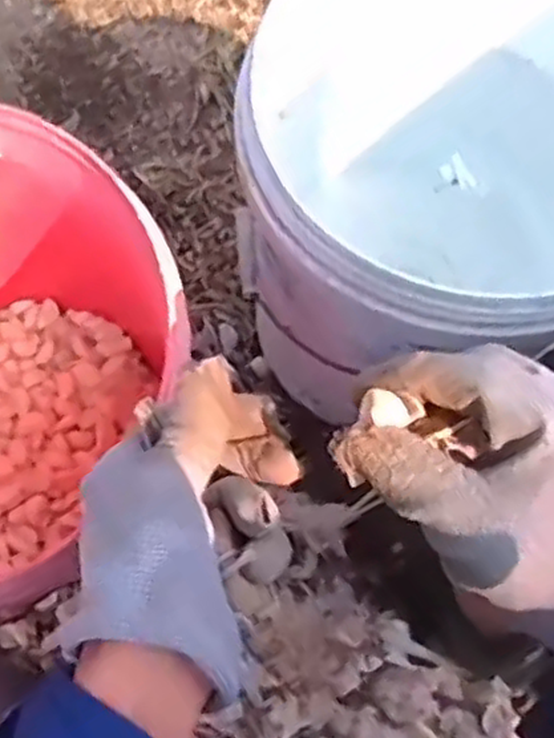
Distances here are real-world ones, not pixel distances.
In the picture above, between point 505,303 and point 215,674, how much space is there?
296mm

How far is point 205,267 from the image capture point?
906 mm

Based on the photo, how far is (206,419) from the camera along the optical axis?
348mm

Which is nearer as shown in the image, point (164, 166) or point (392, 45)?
point (392, 45)

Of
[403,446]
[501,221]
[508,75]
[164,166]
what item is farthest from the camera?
[164,166]

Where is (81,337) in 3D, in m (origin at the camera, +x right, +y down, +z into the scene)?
(-0.185, -0.029, 0.763)

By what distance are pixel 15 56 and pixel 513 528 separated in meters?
0.851

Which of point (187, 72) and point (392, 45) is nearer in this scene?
point (392, 45)

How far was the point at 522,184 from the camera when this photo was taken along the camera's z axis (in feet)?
2.484

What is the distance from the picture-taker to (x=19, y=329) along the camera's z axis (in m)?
0.763

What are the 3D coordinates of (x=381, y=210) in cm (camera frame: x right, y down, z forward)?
(9.6, -14.7, 81.3)

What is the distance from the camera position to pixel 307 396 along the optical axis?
834 mm

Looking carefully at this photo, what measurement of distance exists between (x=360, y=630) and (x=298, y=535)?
0.102m

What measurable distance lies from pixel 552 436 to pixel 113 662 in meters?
0.184

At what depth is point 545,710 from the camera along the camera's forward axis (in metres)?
0.355

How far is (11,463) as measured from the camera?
719 millimetres

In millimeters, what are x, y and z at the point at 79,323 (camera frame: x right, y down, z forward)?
(-190, -42, 774)

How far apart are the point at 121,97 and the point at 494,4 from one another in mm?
453

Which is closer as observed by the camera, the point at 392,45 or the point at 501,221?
the point at 392,45

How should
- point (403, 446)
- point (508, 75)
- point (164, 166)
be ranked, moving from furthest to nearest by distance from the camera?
point (164, 166)
point (508, 75)
point (403, 446)

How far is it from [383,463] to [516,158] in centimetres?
49.7

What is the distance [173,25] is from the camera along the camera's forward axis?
982mm

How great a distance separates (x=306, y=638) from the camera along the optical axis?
356 millimetres
